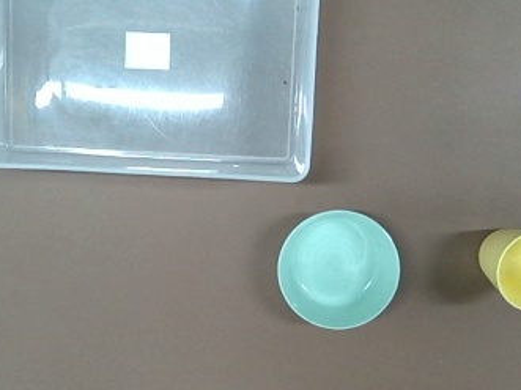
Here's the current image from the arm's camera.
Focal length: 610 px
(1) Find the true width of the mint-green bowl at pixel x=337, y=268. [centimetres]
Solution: 12.4 centimetres.
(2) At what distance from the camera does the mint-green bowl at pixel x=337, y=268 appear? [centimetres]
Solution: 64.3 centimetres.
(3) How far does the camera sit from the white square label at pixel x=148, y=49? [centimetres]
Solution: 61.3 centimetres.
